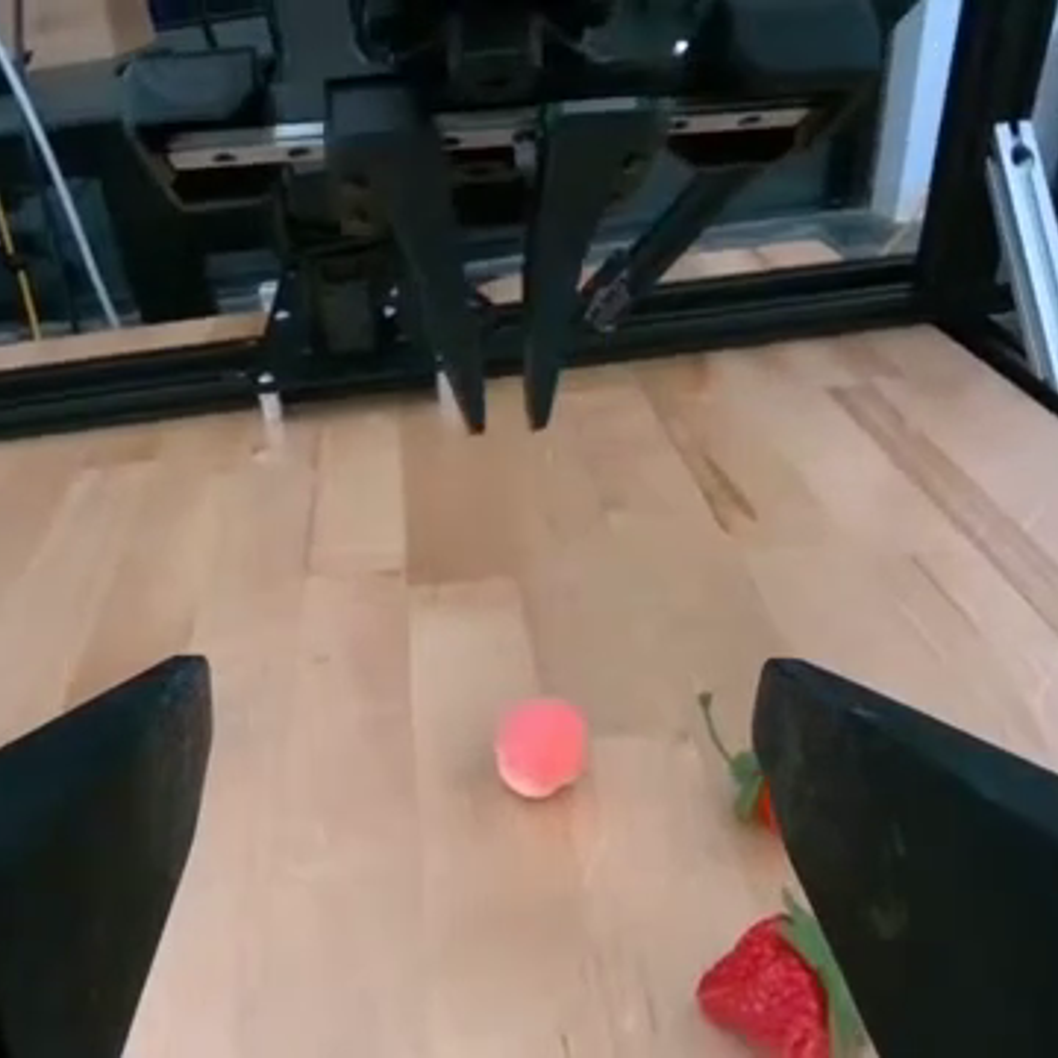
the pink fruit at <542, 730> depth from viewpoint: 30.5 centimetres.
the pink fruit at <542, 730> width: 2.8 centimetres.
